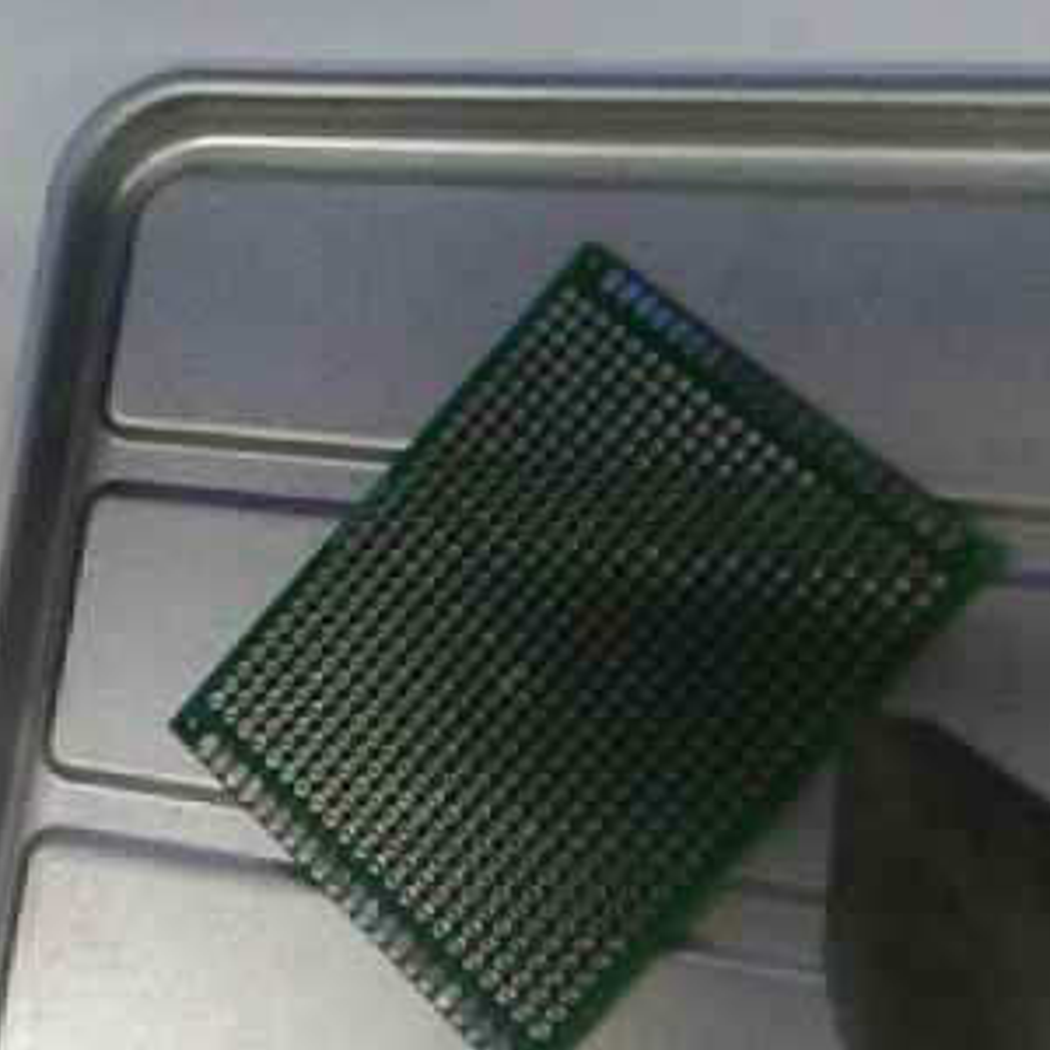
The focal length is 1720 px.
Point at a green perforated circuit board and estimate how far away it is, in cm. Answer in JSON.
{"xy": [593, 649], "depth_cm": 20.4}
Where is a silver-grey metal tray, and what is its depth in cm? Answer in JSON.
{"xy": [19, 757], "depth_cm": 22.1}
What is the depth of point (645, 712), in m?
0.200
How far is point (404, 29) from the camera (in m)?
0.233
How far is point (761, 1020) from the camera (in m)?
0.190
